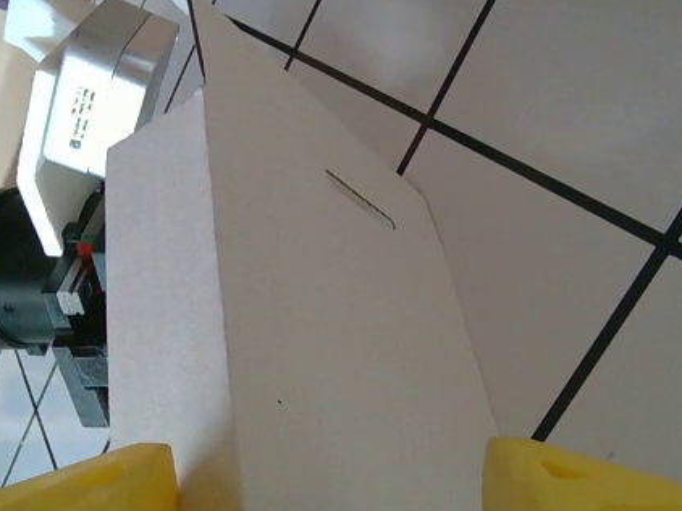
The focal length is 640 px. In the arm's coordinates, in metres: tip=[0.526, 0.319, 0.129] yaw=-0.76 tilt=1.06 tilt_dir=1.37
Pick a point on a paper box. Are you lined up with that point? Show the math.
Paper box: at (291, 348)
Spot straight below the gripper: (328, 473)
Error right in the picture: about -0.011 m
Error up in the picture: about 0.021 m
Picture right, in the arm's axes = (cos(yaw), sin(yaw)) = (cos(-0.76), sin(-0.76)) = (0.725, -0.689)
Picture up, in the arm's axes = (-sin(yaw), cos(yaw)) = (0.689, 0.725)
Move = error right * picture right + error up * picture up = -0.011 * (0.725, -0.689) + 0.021 * (0.689, 0.725) = (0.006, 0.023) m
New position = tip + move = (0.526, 0.319) + (0.006, 0.023) = (0.532, 0.342) m
Distance to move = sqrt(0.006^2 + 0.023^2) = 0.024 m
Lined up (within 0.02 m)? 0.024 >= 0.02, so no
